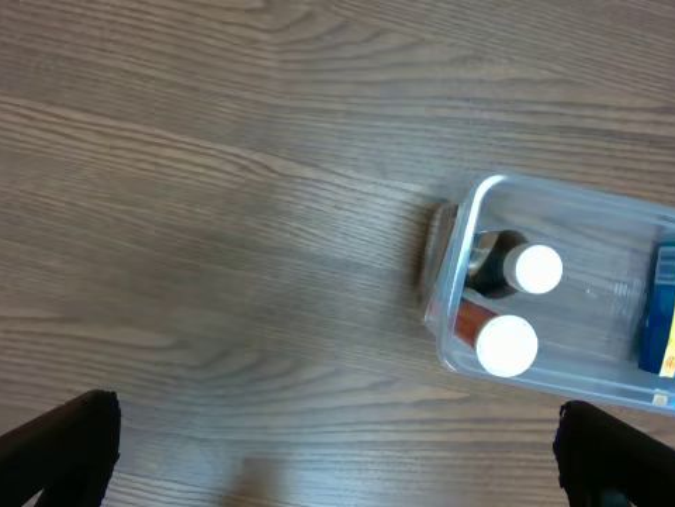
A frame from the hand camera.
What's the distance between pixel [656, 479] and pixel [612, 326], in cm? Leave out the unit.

39.3

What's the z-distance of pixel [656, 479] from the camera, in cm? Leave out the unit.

6.7

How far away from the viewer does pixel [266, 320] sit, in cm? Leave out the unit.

37.8

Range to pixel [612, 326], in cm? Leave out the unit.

40.5

